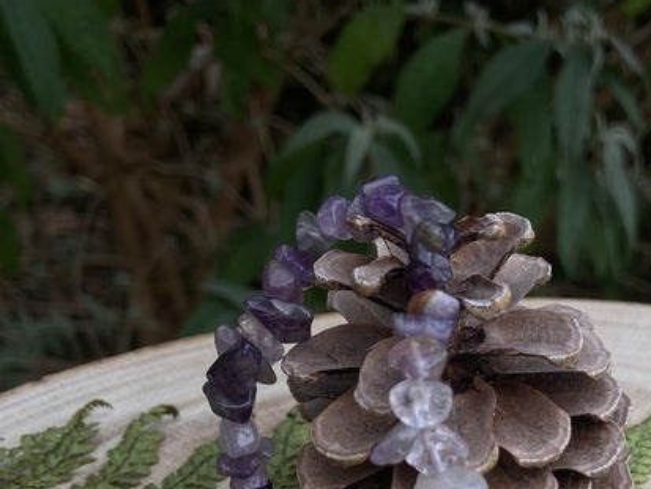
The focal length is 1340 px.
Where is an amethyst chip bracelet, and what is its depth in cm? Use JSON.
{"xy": [401, 442], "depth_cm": 18.3}
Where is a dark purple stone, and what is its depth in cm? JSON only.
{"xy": [234, 382], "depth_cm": 19.8}
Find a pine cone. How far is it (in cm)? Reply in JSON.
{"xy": [495, 406], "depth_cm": 20.1}
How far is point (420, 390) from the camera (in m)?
0.18
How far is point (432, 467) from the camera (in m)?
0.18
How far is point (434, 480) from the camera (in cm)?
18.2
